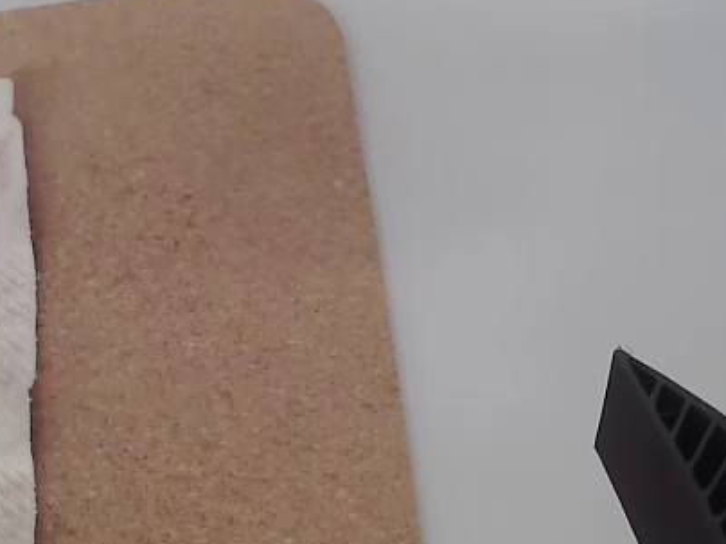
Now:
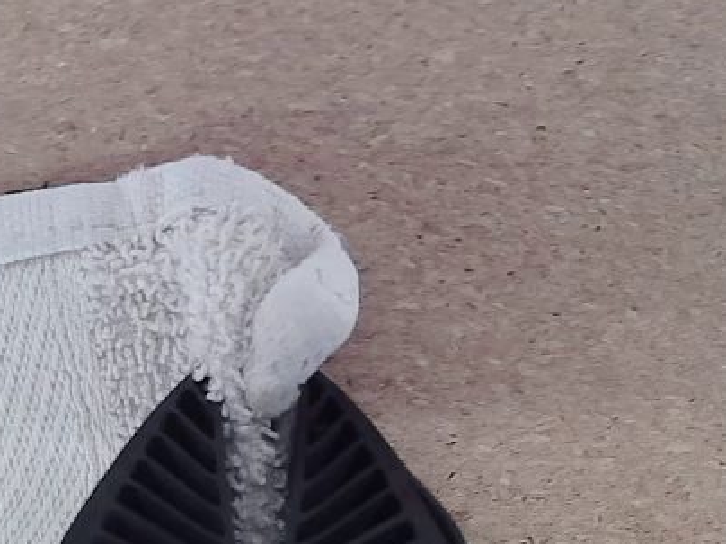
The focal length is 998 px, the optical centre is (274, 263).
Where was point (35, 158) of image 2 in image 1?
out of view
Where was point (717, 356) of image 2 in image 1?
[125, 111]
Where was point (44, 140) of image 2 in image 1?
out of view
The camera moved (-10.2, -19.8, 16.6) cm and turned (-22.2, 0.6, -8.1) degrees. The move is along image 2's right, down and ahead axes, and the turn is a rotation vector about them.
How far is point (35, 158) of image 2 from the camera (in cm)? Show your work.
Same point in image 1: out of view, so can't triangulate
Depth by eye: about 13.4 cm
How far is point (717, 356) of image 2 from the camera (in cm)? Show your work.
Same point in image 1: (125, 111)
Lens distortion: too large to triangulate
Depth by eye: about 12.9 cm
